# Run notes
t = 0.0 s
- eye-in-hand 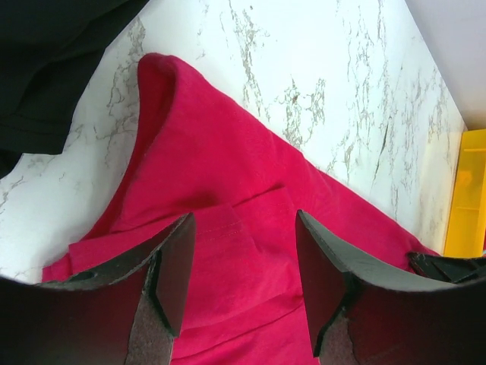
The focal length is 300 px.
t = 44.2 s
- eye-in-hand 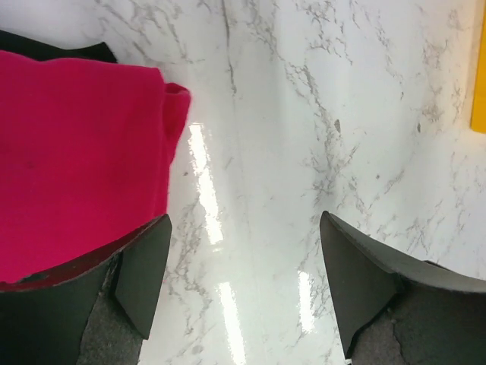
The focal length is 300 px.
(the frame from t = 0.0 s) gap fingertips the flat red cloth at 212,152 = 8.3 centimeters
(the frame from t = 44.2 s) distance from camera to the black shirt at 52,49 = 19.0 centimeters
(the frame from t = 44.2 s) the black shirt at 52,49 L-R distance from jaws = 12.4 centimeters to the left
